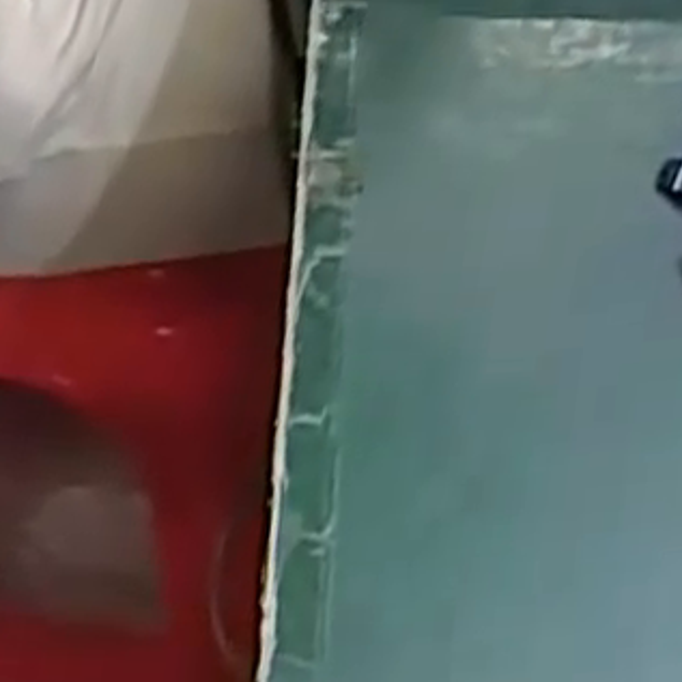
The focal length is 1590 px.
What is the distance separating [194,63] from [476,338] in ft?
1.053

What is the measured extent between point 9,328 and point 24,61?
0.200 meters

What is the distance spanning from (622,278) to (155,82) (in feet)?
1.108

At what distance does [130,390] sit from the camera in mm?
881

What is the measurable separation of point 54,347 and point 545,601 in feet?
1.773

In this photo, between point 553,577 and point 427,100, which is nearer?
point 553,577

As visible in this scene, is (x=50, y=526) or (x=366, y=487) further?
(x=50, y=526)

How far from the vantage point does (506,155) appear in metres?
0.465

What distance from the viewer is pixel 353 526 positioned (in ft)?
1.242

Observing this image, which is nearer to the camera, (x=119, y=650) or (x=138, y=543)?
(x=119, y=650)

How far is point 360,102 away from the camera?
481 millimetres

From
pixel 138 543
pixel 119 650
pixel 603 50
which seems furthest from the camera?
pixel 138 543

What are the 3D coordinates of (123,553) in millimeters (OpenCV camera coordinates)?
(-165, 162, 1223)

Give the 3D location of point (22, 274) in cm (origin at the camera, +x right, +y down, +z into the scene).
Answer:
(-16.1, -3.4, 81.6)

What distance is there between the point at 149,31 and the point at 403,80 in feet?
0.850

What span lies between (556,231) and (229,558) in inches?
21.37

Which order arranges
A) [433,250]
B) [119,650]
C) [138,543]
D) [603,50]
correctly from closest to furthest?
[433,250], [603,50], [119,650], [138,543]

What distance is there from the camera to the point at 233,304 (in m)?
0.818

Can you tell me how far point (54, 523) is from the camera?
1.229 m

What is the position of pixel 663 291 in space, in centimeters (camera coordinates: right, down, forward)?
(8.7, -1.3, 42.7)

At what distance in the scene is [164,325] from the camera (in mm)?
834

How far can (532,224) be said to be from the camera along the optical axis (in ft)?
1.456

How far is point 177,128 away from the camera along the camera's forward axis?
692 millimetres
